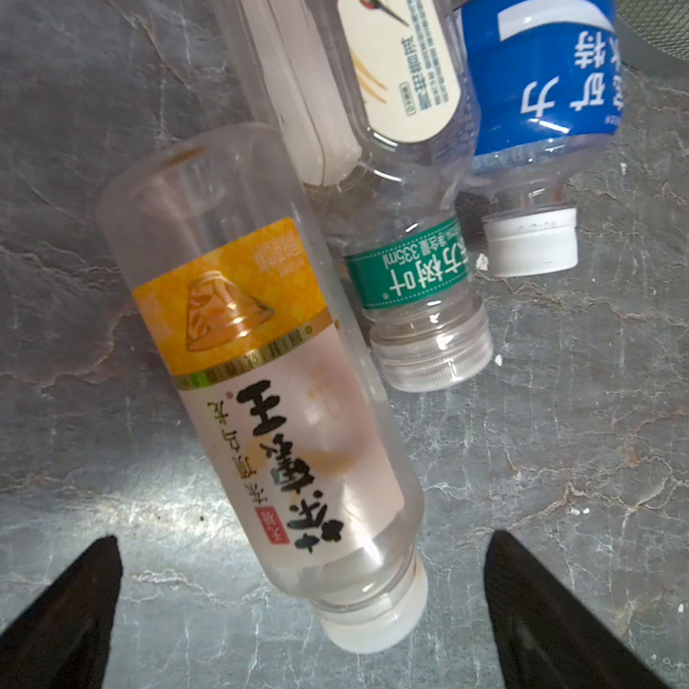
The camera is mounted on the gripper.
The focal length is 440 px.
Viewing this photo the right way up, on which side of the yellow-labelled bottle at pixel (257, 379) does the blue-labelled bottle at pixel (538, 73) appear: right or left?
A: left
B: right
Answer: B: right
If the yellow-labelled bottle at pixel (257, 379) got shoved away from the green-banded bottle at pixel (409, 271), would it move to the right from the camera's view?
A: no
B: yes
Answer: A: no
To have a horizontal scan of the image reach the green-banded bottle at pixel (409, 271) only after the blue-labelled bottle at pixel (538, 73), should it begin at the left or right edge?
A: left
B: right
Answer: B: right
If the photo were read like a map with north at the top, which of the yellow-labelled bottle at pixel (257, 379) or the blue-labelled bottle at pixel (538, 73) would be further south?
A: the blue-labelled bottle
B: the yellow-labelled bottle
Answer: B: the yellow-labelled bottle
